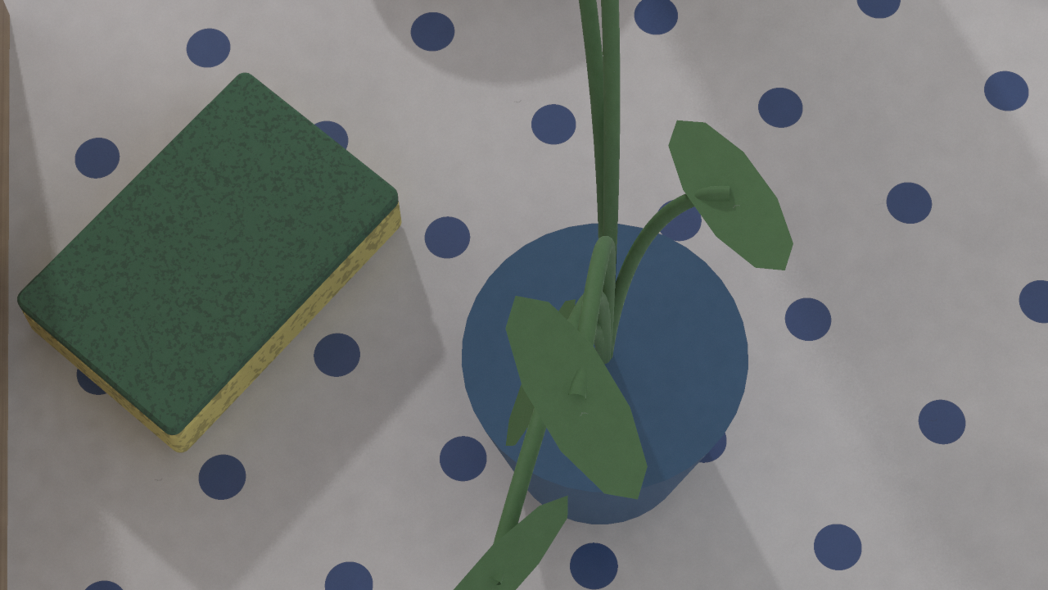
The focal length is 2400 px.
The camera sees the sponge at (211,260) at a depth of 776 mm.
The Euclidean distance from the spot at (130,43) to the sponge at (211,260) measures 102 mm.
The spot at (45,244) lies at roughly 806 mm from the camera.
